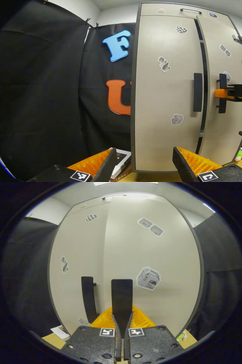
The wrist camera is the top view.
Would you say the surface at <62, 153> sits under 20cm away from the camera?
no
